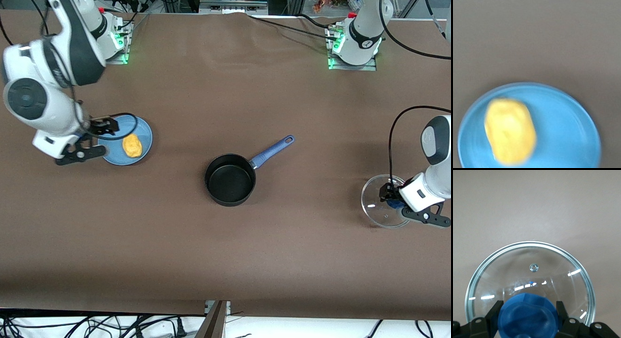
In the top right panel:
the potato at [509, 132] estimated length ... 0.085 m
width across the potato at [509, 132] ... 0.059 m
